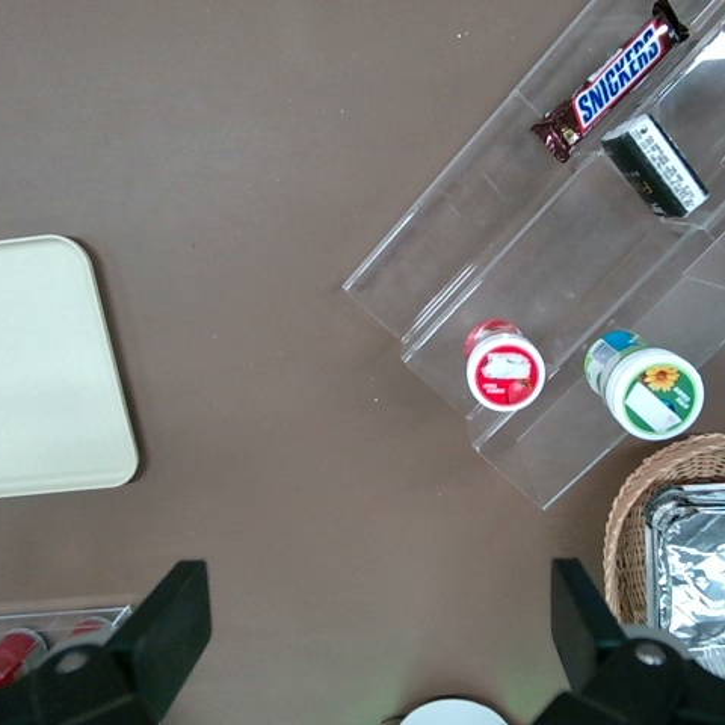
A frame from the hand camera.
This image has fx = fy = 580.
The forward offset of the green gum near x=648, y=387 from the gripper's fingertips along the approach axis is 0.20 m.
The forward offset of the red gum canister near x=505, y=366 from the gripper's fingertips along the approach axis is 0.26 m.
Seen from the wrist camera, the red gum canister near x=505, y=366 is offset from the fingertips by 0.07 m right.
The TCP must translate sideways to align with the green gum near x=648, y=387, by 0.15 m right.
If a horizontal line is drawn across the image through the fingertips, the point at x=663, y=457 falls above it.
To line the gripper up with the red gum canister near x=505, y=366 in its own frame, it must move 0.02 m up.
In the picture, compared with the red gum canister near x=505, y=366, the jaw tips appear lower.
